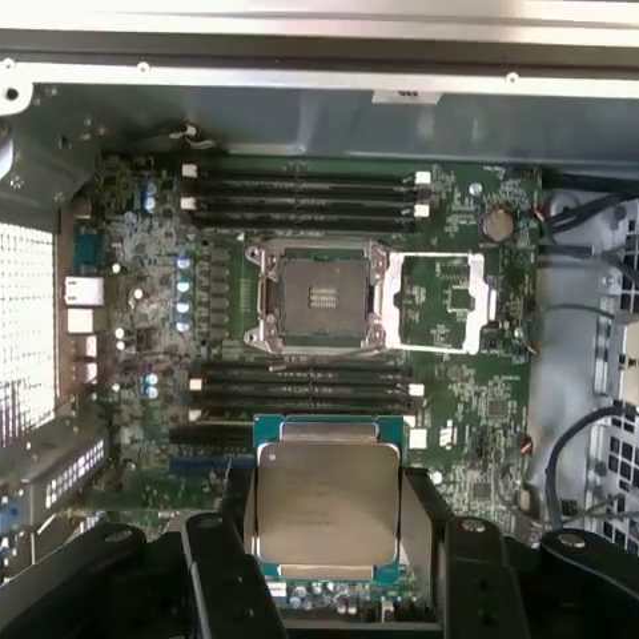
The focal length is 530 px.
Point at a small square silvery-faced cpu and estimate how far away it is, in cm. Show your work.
Pixel: (329, 501)
Endpoints: (325, 578), (328, 418)
Size in the image = √((328 - 325)² + (578 - 418)²) = 160 px
Real size ≈ 4.9 cm
Depth = focal length × real size / size in the image = 530 × 4.9 / 160 = 16.2 cm
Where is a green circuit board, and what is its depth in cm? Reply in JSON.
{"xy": [459, 386], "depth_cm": 36.1}
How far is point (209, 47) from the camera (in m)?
0.194
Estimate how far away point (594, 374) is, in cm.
37.7
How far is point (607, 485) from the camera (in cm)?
37.2
